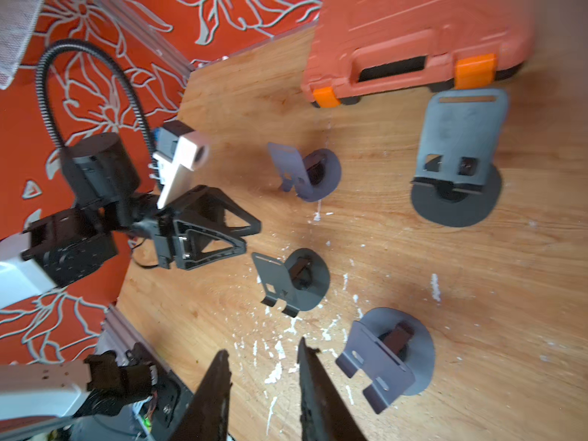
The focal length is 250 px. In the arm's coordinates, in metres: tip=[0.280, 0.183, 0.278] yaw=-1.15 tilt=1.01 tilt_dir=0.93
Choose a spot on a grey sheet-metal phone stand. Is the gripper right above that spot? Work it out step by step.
Grey sheet-metal phone stand: pixel (287, 282)
Going straight down, the gripper lands at: (379, 343)
Offset right in the picture ≈ -0.105 m
Offset up in the picture ≈ 0.059 m
Picture right, in the arm's axes = (cos(yaw), sin(yaw)) = (cos(-1.15), sin(-1.15)) = (0.408, -0.913)
Picture up, in the arm's axes = (-sin(yaw), cos(yaw)) = (0.913, 0.408)
Move = offset right × picture right + offset up × picture up = -0.105 × (0.408, -0.913) + 0.059 × (0.913, 0.408) = (0.011, 0.120) m
Goal = tip + move = (0.280, 0.183) + (0.011, 0.120) = (0.291, 0.303) m
Distance to move = √(0.011² + 0.120²) = 0.121 m
Lined up (within 0.02 m)? 0.121 ≥ 0.02, so no
